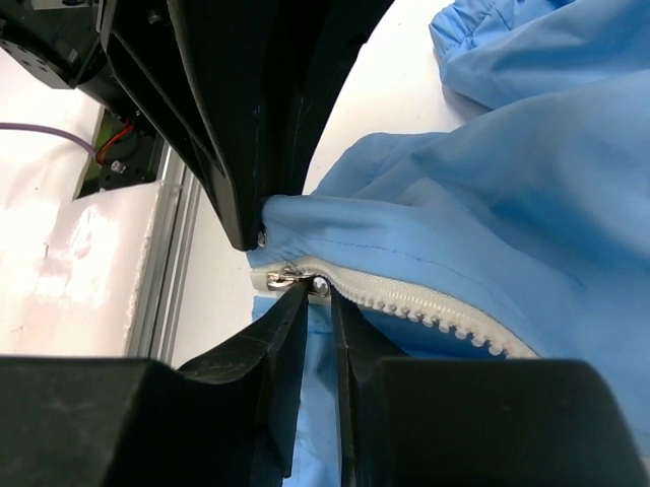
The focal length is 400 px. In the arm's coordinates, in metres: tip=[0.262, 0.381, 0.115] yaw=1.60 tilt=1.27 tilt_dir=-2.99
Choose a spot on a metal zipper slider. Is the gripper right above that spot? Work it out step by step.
Metal zipper slider: pixel (278, 279)
Where the gripper would land: (318, 291)
Offset right in the image ~ -0.015 m
Offset up in the image ~ 0.004 m
Image right, in the arm's axes = (cos(yaw), sin(yaw)) = (cos(1.60), sin(1.60)) = (-0.029, 1.000)
Image up, in the arm's axes = (-sin(yaw), cos(yaw)) = (-1.000, -0.029)
Move = offset right * image right + offset up * image up = -0.015 * (-0.029, 1.000) + 0.004 * (-1.000, -0.029) = (-0.004, -0.015) m
Goal = tip + move = (0.262, 0.381) + (-0.004, -0.015) = (0.258, 0.366) m
Distance to move = sqrt((-0.004)**2 + (-0.015)**2) = 0.016 m
Lined up (within 0.02 m)? 0.016 < 0.02, so yes
